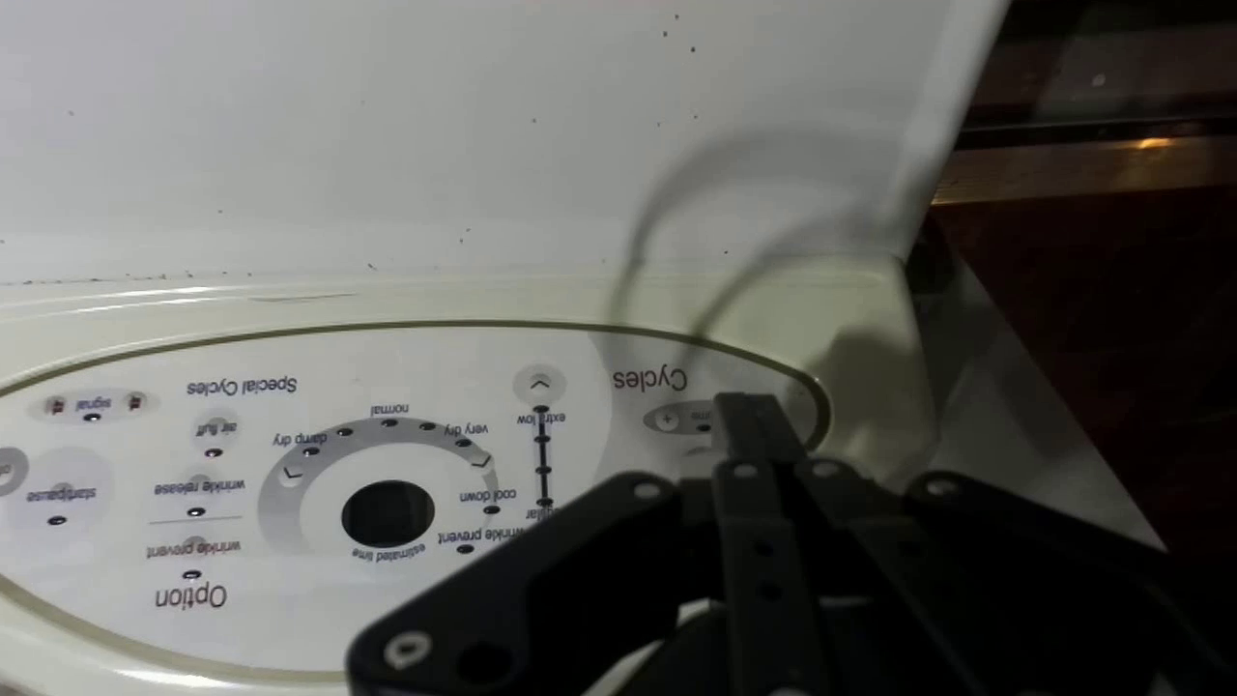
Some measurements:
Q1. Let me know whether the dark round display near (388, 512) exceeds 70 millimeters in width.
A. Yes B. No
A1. B. No

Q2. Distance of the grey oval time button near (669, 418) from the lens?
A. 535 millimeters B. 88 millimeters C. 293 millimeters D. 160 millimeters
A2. C. 293 millimeters

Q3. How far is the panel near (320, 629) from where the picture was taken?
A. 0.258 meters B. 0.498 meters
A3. A. 0.258 meters

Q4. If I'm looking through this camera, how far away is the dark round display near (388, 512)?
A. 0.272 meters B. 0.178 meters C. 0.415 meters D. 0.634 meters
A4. A. 0.272 meters

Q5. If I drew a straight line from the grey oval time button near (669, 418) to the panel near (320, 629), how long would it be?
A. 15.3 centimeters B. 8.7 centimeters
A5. A. 15.3 centimeters

